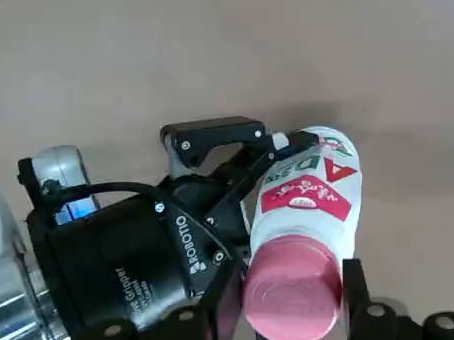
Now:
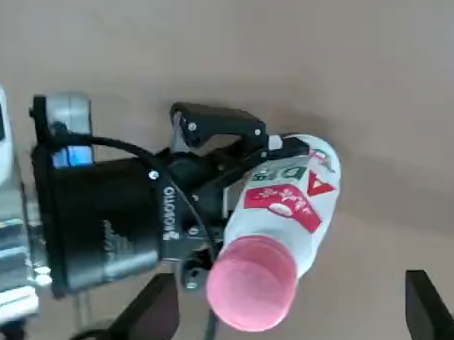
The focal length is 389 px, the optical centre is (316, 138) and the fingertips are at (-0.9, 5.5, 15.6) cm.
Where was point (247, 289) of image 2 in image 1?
[287, 296]
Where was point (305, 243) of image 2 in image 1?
[339, 232]
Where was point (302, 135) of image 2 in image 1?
[308, 128]
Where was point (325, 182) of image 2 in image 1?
[344, 166]
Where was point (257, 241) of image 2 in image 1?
[285, 241]
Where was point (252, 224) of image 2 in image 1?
[276, 226]
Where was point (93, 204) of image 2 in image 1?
[101, 255]
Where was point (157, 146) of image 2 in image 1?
[157, 179]
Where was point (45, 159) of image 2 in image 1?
[43, 221]
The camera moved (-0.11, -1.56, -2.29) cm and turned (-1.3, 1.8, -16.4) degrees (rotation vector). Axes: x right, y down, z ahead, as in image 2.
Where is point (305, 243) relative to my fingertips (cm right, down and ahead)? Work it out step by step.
Same point in image 1: (339, 232)
Lens distortion: small
With the camera's turn undone = (339, 232) rotated by (1.3, -1.8, 16.4) degrees = (301, 224)
Disparity in y = 224 - 243 = -19 px
Pixels from centre = 224 - 138 = 86 px
Depth = (focal length * move down - pixels from centre * move ahead) / disparity = (389 * (-1.56) - 86 * (-2.29)) / (-19) = (-606.84 - (-196.94)) / (-19) = -409.9 / (-19) = 21.6 cm
Right of the camera = (x - centre x) * depth / focal length = (305 - 316) * 21.6 / 389 = -0.6 cm
Down from the camera = (y - centre y) * depth / focal length = (243 - 138) * 21.6 / 389 = 5.8 cm
From the fingertips = (right, down, depth) - fingertips = (-0.6, 5.8, 21.6) - (-0.9, 5.5, 15.6) = (0.3, 0.3, 6.0) cm
Between the fingers? no
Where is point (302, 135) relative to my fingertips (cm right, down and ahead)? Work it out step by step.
Same point in image 1: (308, 128)
Lens distortion: small
With the camera's turn undone = (308, 128) rotated by (1.3, -1.8, 16.4) degrees = (300, 116)
Disparity in y = 116 - 135 = -19 px
Pixels from centre = 116 - 138 = -22 px
Depth = (focal length * move down - pixels from centre * move ahead) / disparity = (389 * (-1.56) - (-22) * (-2.29)) / (-19) = (-606.84 - 50.38) / (-19) = -657.22 / (-19) = 34.6 cm
Right of the camera = (x - centre x) * depth / focal length = (302 - 316) * 34.6 / 389 = -1.2 cm
Down from the camera = (y - centre y) * depth / focal length = (135 - 138) * 34.6 / 389 = -0.3 cm
From the fingertips = (right, down, depth) - fingertips = (-1.2, -0.3, 34.6) - (-0.9, 5.5, 15.6) = (-0.3, -5.8, 19.0) cm
Between the fingers? no
